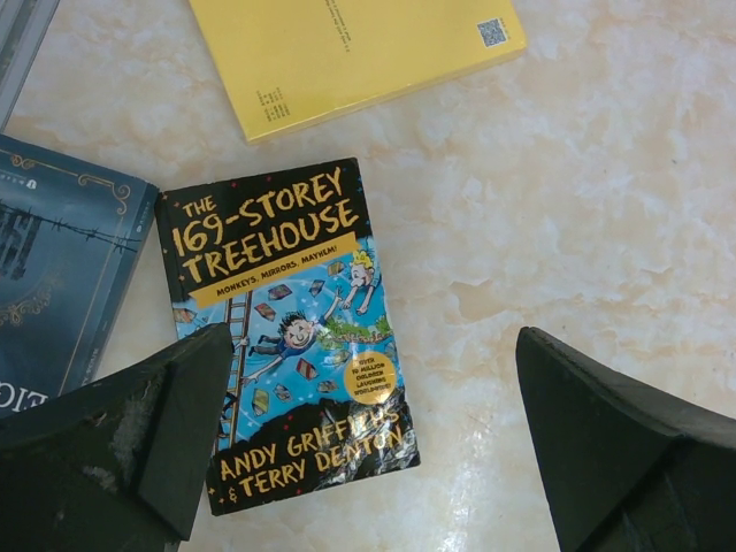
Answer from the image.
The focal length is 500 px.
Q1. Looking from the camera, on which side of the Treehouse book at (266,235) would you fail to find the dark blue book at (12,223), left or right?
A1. right

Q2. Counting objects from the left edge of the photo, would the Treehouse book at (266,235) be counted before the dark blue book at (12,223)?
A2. no

